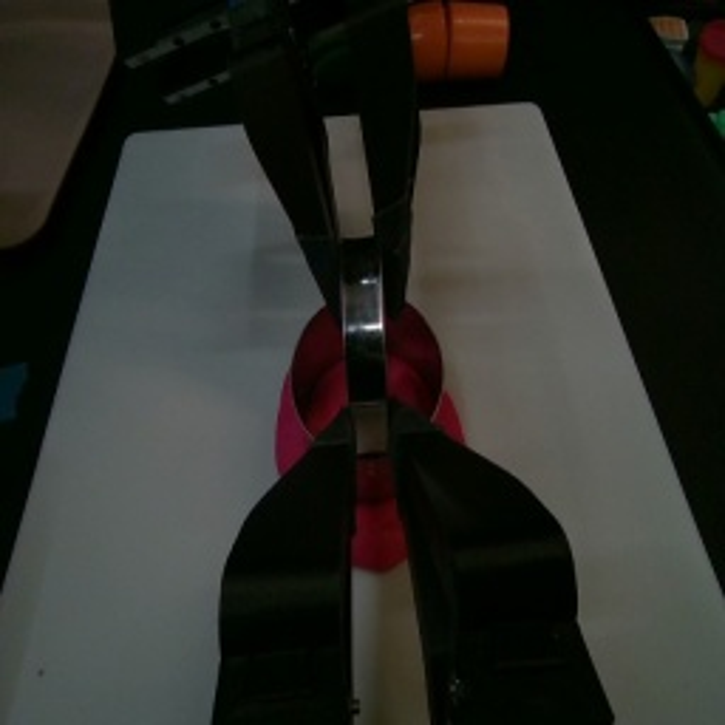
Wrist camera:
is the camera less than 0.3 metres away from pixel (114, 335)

Yes.

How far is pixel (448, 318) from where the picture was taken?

0.207 metres.

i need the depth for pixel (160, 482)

0.178 metres.

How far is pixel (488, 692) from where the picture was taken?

0.067 metres.

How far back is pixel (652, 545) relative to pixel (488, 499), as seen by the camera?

0.078 metres.

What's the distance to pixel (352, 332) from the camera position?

0.131 metres.

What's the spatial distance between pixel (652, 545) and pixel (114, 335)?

0.238 metres.

